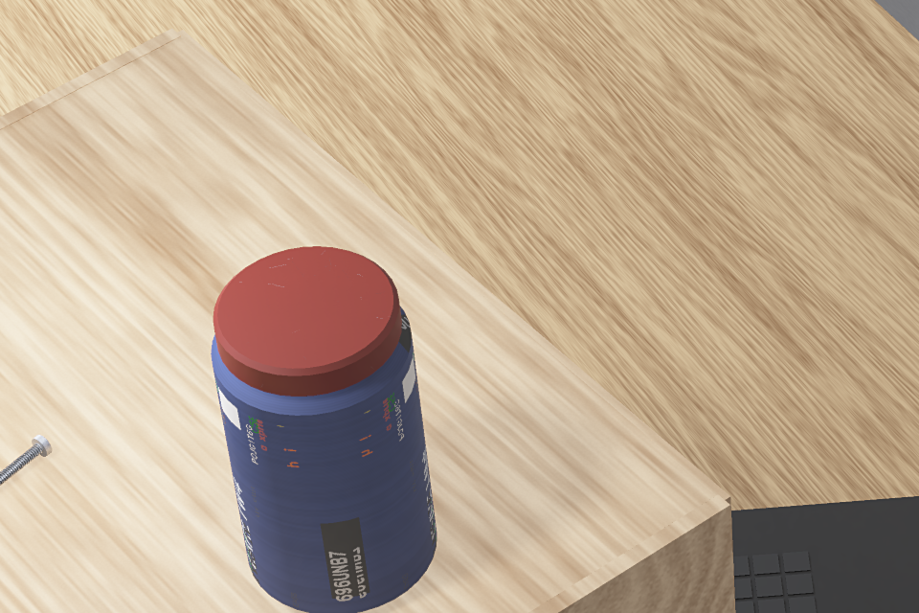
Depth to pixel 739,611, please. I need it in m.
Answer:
The z-distance from the camera to pixel 739,611 is 2.17m.
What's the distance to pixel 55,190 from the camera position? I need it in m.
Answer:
Pixel 55,190 appears at a camera distance of 1.62m.
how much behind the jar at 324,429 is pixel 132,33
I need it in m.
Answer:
In this image, pixel 132,33 is behind the jar at 324,429 by roughly 1.32m.
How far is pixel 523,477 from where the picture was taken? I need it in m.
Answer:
The depth of pixel 523,477 is 1.46m.
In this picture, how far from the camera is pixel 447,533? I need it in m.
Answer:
The camera is separated from pixel 447,533 by 1.44m.
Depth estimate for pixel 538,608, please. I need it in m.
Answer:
Pixel 538,608 is at a depth of 1.40m.
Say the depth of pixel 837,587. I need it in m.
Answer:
Along the camera's viewing axis, pixel 837,587 is 2.17m out.
